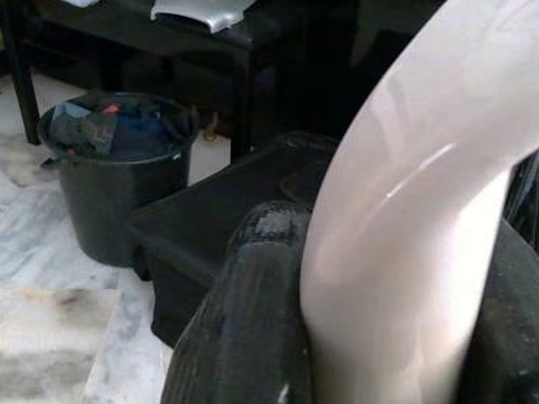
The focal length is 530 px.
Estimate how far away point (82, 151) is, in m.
0.91
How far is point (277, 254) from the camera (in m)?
0.07
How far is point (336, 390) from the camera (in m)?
0.07
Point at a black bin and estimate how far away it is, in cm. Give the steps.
Position in the image: (104, 188)
Opposite edges: (64, 196), (189, 151)
Apparent size = √((189 − 64)² + (196 − 151)²) = 133 px
True size ≈ 24.5 cm
Distance from the camera = focal length × true size ÷ apparent size = 530 × 24.5 ÷ 133 = 97.6 cm
